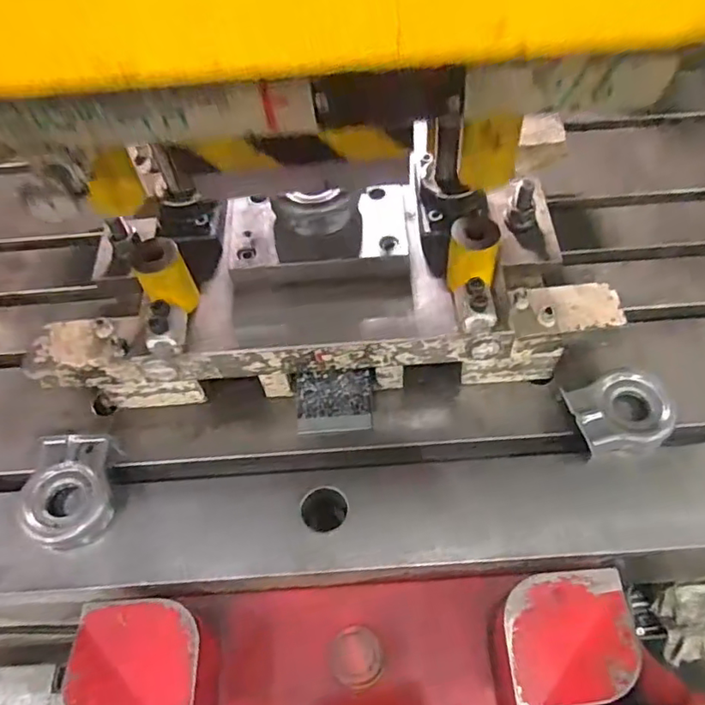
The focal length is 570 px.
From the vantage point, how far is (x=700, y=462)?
59.5cm

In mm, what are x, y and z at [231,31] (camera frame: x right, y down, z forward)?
(-40, -106, 213)

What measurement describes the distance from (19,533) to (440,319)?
0.51 meters

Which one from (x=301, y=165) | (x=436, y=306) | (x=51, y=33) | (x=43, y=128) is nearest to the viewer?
(x=51, y=33)

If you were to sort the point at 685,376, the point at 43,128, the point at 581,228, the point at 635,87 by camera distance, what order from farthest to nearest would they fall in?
1. the point at 635,87
2. the point at 581,228
3. the point at 685,376
4. the point at 43,128

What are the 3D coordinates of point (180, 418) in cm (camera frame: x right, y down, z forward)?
(-20.4, 8.4, 68.9)

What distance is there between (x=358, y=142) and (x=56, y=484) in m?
0.47

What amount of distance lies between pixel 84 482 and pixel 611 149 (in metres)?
0.92

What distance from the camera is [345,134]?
52.6 centimetres

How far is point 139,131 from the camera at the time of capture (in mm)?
420

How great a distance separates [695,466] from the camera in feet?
1.95

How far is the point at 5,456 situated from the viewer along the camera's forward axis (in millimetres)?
716

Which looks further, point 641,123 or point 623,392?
point 641,123

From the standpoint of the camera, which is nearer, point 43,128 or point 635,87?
point 43,128

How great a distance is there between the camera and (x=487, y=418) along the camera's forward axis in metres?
0.67

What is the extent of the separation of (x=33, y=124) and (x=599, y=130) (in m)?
0.86

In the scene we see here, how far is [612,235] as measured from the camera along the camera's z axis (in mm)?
809

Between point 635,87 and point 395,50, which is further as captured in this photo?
point 635,87

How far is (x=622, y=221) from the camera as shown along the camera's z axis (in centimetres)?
81.6

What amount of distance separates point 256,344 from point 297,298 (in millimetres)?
70

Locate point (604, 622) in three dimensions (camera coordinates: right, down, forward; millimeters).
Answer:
(233, 249, 479)

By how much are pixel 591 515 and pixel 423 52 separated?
1.695ft

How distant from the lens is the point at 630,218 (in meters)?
0.82
